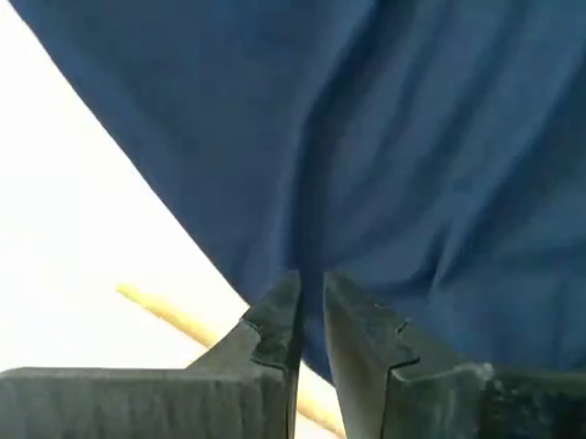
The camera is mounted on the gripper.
**depth of pixel <326, 127>**
Around 160 millimeters.

**How far does pixel <556, 142> lie from the point of view of this shot?**
Around 147 millimeters.

**Looking at this photo, what's the depth of pixel <529, 118>?**
Around 146 millimeters.

**camera to pixel <333, 315> distance pls**
Around 87 millimeters.

**What's the range from the camera to pixel <315, 344>?**
Around 171 millimeters.

**Pixel <271, 188> is how far from the camera?**
Around 168 millimeters.

